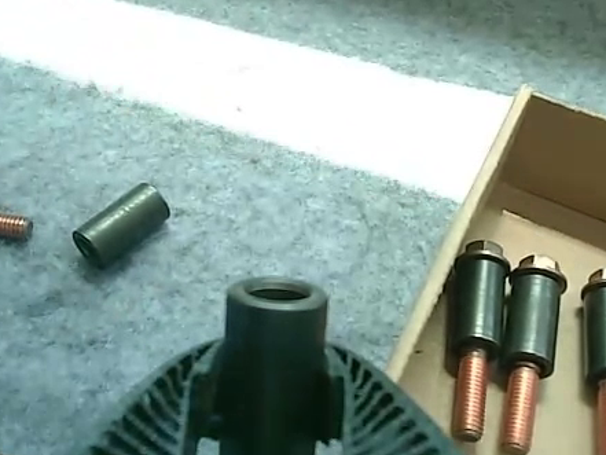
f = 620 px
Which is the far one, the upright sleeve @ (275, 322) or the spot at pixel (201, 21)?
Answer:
spot at pixel (201, 21)
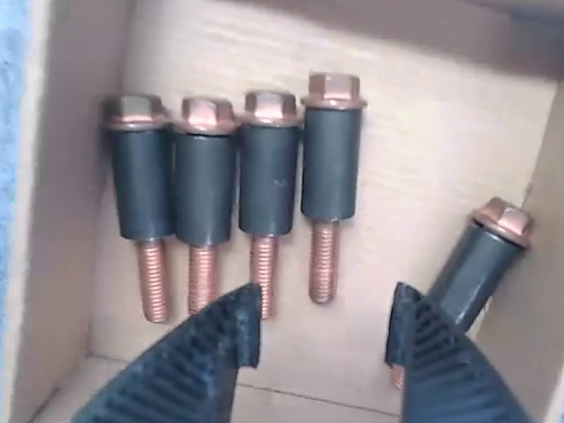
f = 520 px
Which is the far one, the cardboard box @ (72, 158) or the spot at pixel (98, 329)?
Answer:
spot at pixel (98, 329)
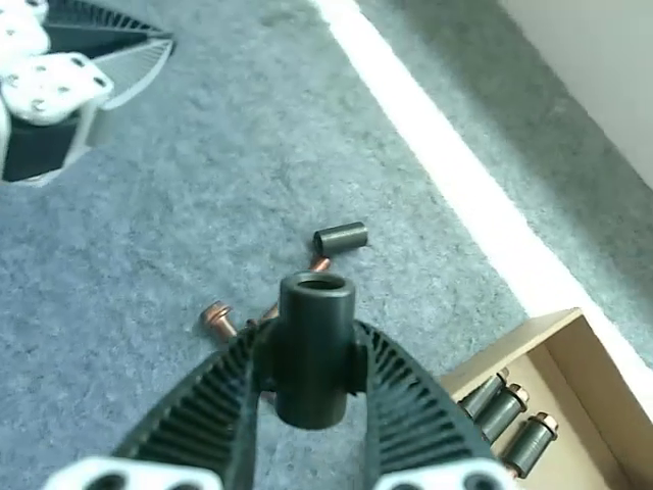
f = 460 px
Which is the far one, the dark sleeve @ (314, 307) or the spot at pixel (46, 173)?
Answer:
spot at pixel (46, 173)
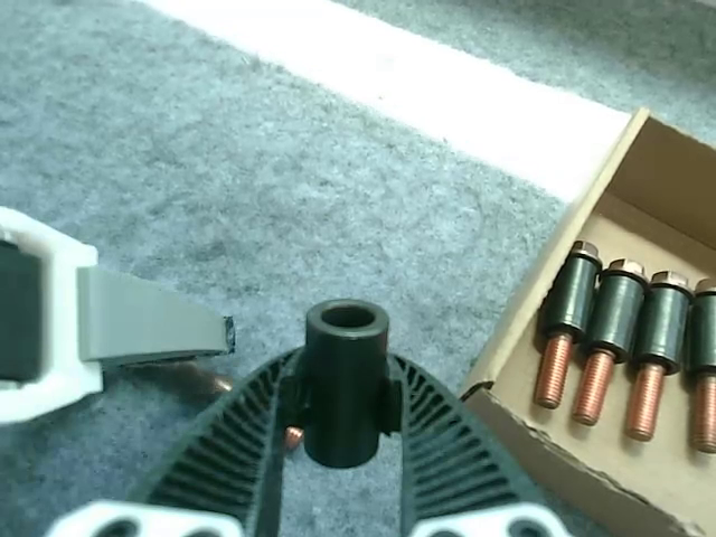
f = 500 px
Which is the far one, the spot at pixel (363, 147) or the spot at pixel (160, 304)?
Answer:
spot at pixel (363, 147)
